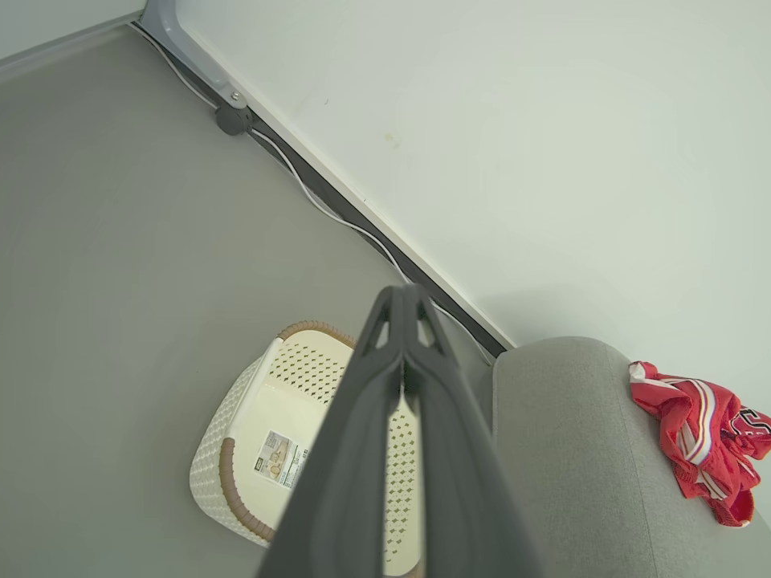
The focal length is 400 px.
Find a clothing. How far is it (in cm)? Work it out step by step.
Location: (701, 433)
Endpoints: (673, 468), (727, 389)
Apparent span = √((727 − 673)² + (468 − 389)²) = 96 px
True span ≈ 12.4 cm
Depth = focal length × true span / apparent span = 400 × 12.4 / 96 = 51.7 cm
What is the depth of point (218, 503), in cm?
31.9
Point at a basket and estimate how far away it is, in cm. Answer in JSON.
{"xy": [269, 401], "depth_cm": 48.7}
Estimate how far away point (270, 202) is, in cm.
61.7
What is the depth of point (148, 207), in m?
0.472
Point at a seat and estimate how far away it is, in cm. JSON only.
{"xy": [582, 450], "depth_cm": 51.9}
